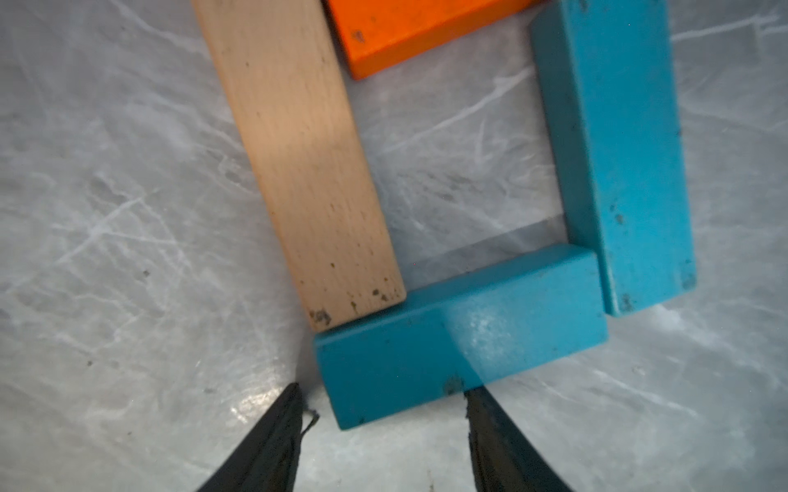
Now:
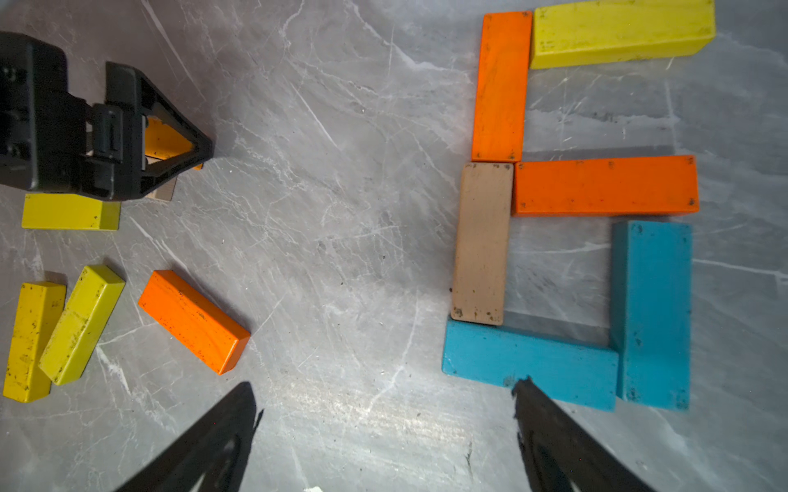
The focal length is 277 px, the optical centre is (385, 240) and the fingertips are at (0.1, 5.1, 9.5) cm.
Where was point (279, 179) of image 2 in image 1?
out of view
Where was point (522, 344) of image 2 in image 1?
[451, 316]
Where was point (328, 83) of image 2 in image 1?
out of view
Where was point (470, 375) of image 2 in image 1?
[388, 410]
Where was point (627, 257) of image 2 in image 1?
[573, 74]
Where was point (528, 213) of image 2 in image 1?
[377, 57]
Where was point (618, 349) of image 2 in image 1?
[591, 244]
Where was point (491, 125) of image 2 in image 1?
out of view
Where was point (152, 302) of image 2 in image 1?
out of view
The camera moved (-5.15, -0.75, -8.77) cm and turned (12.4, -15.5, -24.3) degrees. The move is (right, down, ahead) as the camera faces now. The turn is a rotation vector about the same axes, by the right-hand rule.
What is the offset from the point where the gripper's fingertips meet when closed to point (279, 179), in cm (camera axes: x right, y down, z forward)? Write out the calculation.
Same point in image 1: out of view, so can't triangulate
Depth ≈ 21.4 cm
Right of the camera ≈ -8.2 cm
Down from the camera ≈ -4.4 cm
Offset = (right, down, depth) - fingertips = (-8.2, -4.4, 21.4) - (0.1, 5.1, 9.5) = (-8.3, -9.5, 11.9) cm
Would closing now pinch that exact spot? no
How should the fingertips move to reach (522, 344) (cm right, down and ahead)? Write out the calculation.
Same point in image 1: (451, 316)
Lens distortion: small
Corrected for the turn = (451, 316) rotated by (-12.4, 15.5, 24.3) degrees = (486, 439)
Parallax in y = 439 - 344 = 95 px
Pixels from centre = 439 - 240 = 199 px
Depth = (focal length · move down - pixels from centre · move ahead) / parallax = (277 · (-0.75) - 199 · (-8.77)) / 95 = (-207.75 - (-1745.23)) / 95 = 1537.48 / 95 = 16.2 cm
Right of the camera ≈ 8.0 cm
Down from the camera ≈ 5.7 cm
Offset = (right, down, depth) - fingertips = (8.0, 5.7, 16.2) - (0.1, 5.1, 9.5) = (7.9, 0.6, 6.7) cm
Would closing now pinch that exact spot? no
